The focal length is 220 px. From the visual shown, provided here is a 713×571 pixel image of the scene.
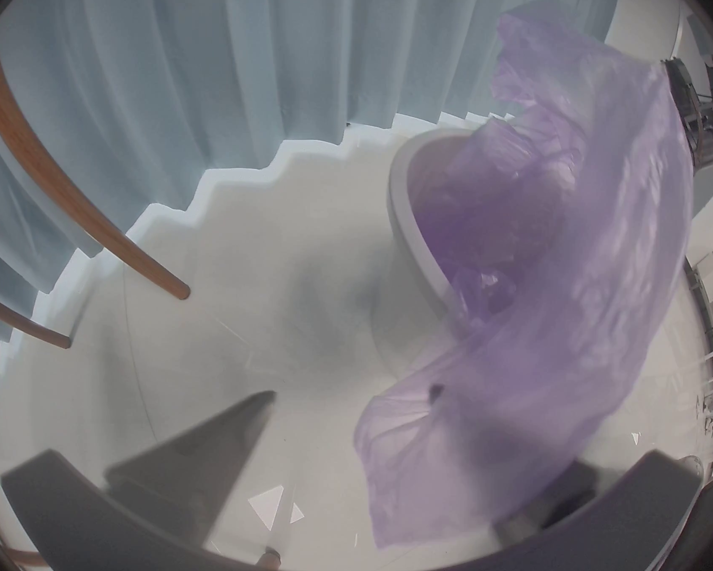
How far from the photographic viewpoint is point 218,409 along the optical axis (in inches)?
9.80

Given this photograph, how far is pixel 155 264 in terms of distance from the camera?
0.772 ft

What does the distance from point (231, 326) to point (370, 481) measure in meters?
0.294

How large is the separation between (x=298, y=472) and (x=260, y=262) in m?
0.326

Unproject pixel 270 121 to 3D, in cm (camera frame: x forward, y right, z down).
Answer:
(39.6, -18.9, -36.6)

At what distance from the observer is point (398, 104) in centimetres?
58.1

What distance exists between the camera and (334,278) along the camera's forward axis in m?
0.358

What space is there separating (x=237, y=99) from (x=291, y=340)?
1.442 ft

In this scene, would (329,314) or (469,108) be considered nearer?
(329,314)

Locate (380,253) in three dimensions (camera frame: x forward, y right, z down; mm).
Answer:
(389, 43, -56)

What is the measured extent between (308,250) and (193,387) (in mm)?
288

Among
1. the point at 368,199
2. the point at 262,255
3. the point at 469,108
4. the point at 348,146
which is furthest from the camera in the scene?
the point at 469,108

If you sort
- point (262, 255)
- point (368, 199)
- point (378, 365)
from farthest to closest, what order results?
point (368, 199), point (262, 255), point (378, 365)

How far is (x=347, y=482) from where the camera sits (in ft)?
0.741

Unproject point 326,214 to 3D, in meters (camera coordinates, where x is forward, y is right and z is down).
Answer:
(0.420, -0.059, -0.140)

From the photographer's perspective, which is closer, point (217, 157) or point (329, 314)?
point (329, 314)

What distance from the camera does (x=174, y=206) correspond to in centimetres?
35.2

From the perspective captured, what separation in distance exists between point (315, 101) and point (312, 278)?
1.346 ft

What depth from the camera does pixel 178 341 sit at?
0.280 meters

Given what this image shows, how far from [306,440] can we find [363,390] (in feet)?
0.335

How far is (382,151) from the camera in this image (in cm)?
54.4

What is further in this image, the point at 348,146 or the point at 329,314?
the point at 348,146

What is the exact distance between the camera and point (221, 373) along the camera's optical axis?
271mm
